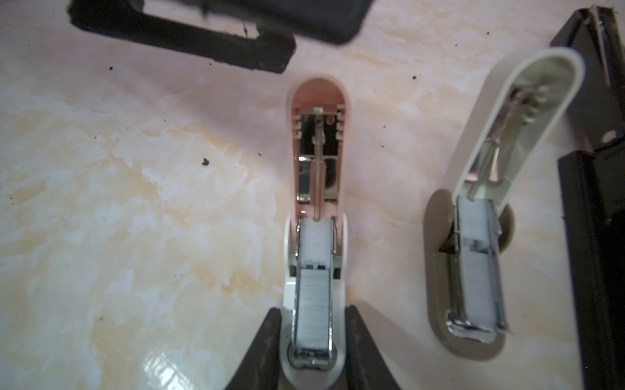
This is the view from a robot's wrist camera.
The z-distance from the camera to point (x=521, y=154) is 8.5 cm.
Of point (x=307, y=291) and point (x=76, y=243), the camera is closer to point (x=307, y=291).
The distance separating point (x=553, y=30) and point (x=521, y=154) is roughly 23.5 cm.
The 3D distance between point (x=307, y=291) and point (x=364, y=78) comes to 16.5 cm.
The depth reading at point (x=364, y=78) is 18.2 cm.
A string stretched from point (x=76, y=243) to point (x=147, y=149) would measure 6.5 cm.
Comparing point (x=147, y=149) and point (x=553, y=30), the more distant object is point (x=553, y=30).
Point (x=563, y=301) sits 9.9 cm from the camera.
